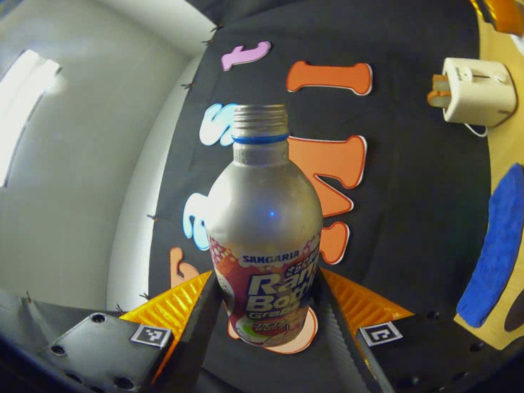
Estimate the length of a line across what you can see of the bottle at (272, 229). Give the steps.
True size: about 5.3 cm
Endpoints: (206, 229), (322, 229)
Size in the image = 322 - 206 = 116 px
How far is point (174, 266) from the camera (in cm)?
84.3
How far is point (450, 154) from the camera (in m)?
0.411
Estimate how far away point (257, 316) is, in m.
0.108
